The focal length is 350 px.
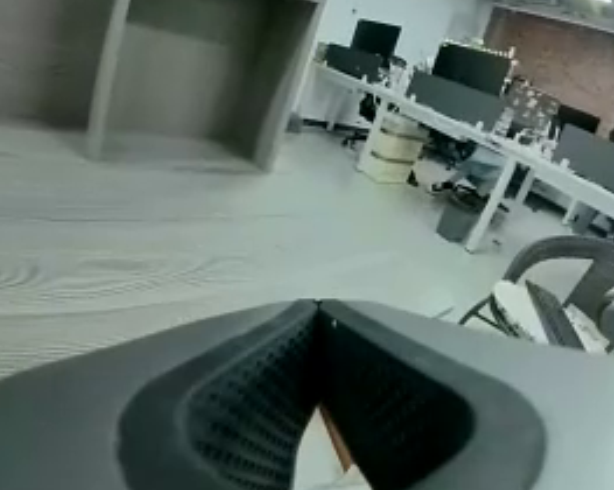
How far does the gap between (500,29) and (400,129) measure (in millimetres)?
3428

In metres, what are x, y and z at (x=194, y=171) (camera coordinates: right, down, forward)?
(-0.150, -0.093, 0.454)

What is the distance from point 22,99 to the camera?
0.37m

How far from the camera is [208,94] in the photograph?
0.51m

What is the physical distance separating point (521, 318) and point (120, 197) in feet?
3.37

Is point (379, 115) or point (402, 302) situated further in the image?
point (379, 115)

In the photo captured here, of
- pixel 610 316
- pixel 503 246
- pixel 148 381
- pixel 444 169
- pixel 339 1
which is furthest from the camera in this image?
pixel 444 169

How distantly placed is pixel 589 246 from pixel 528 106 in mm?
1361

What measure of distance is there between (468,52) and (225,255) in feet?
8.20

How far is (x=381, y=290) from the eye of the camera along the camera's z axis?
1.190ft

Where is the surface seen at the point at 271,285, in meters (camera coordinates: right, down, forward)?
(-0.030, 0.036, 0.319)

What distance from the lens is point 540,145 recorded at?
1899mm

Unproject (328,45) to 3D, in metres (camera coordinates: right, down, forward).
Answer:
(0.204, -1.926, 3.043)

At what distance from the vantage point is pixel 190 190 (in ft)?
1.33

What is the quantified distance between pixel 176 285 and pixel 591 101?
5.28 metres

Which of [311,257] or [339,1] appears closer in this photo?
[311,257]

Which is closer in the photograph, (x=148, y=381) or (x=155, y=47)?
(x=148, y=381)

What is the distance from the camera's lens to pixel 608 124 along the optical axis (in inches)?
136.20

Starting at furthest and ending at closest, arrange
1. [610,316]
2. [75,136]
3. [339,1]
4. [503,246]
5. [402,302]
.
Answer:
[339,1] > [503,246] > [75,136] > [402,302] > [610,316]

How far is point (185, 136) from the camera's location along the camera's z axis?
0.54m

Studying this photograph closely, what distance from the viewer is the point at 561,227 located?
3481mm

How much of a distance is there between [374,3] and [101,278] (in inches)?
155.53

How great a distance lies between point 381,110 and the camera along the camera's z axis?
106.40 inches
